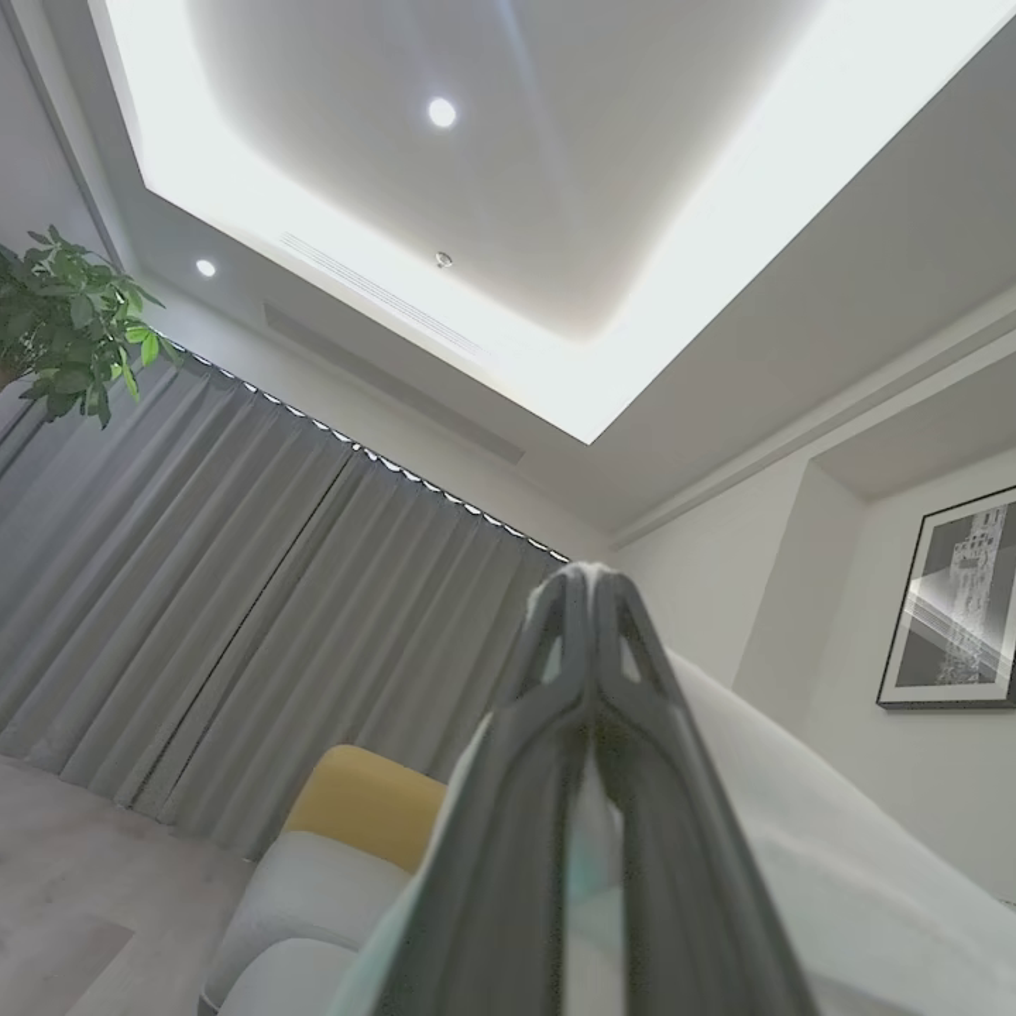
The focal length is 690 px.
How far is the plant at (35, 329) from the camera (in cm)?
275.5
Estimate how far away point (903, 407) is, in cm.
199.3
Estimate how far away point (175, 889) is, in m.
2.30
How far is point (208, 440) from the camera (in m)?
3.53
